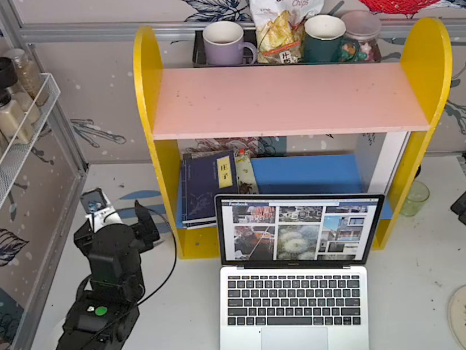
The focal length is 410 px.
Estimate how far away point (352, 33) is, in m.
0.84
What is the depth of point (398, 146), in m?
0.84
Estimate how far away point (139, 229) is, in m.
0.69
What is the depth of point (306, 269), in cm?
86.1
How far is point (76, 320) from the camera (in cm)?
55.2
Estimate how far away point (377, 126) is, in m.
0.72
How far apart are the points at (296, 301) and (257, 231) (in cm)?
18.4
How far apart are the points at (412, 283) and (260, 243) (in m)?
0.42
